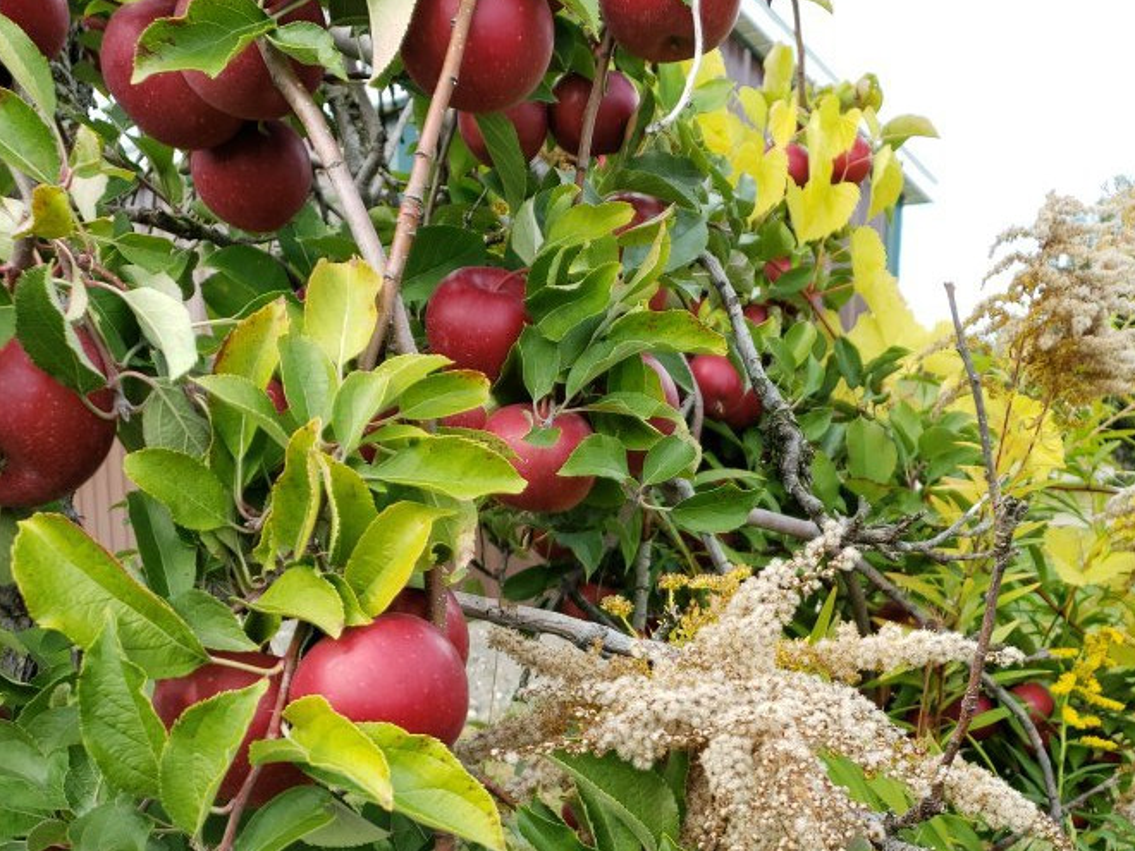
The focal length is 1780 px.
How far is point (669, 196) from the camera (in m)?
1.197
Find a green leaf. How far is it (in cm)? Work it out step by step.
Position in the image: (97, 595)
Edges: (16, 538), (193, 667)
Apparent size = √((193 - 16)² + (667 - 538)²) = 219 px
Real size ≈ 9.3 cm
Distance = focal length × real size / apparent size = 1780 × 9.3 / 219 = 75.6 cm
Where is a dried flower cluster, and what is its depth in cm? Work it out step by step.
Position in the image: (760, 728)
Edges: (503, 645), (1065, 841)
Apparent size = √((1065 - 503)² + (841 - 645)²) = 595 px
Real size ≈ 28.5 cm
Distance = focal length × real size / apparent size = 1780 × 28.5 / 595 = 85.3 cm
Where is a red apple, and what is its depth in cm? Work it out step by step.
Position in the image: (389, 676)
Edges: (301, 661), (468, 691)
Apparent size = √((468 - 301)² + (691 - 661)²) = 170 px
Real size ≈ 7.3 cm
Distance = focal length × real size / apparent size = 1780 × 7.3 / 170 = 76.4 cm
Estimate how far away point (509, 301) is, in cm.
100.2
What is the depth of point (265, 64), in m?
0.912
